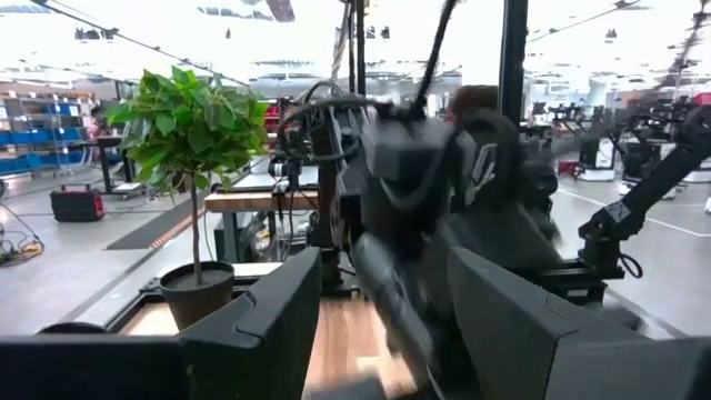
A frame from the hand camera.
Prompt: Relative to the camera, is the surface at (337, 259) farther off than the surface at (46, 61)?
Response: Nope

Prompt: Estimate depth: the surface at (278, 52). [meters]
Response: 4.79 metres.

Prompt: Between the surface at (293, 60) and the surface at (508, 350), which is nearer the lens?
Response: The surface at (508, 350) is in front.

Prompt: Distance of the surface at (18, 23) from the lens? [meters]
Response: The camera is 4.32 metres from the surface at (18, 23).

